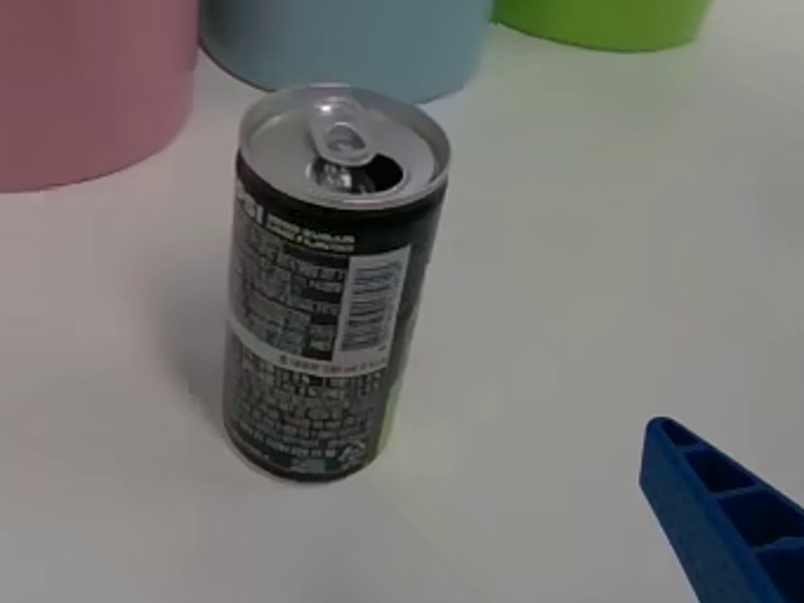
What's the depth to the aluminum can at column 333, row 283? 8.7 inches
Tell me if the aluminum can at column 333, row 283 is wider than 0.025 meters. yes
